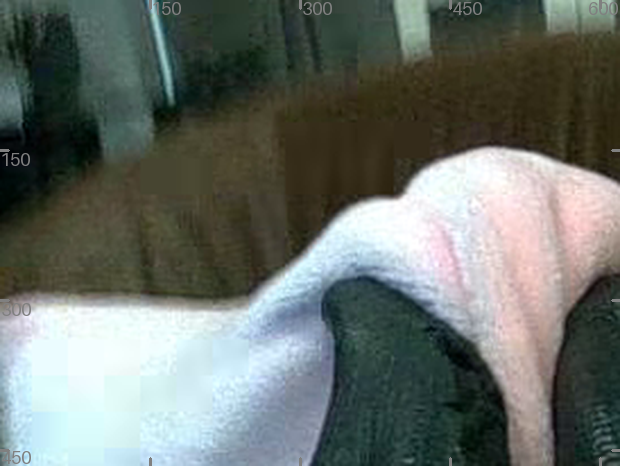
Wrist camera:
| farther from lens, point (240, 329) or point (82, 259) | Point (82, 259) |
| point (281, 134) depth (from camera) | 36.3 inches |
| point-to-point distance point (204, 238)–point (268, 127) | 5.4 inches |
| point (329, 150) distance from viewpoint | 35.2 inches |
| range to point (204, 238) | 34.3 inches |
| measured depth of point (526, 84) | 32.5 inches |
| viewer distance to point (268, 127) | 36.7 inches |
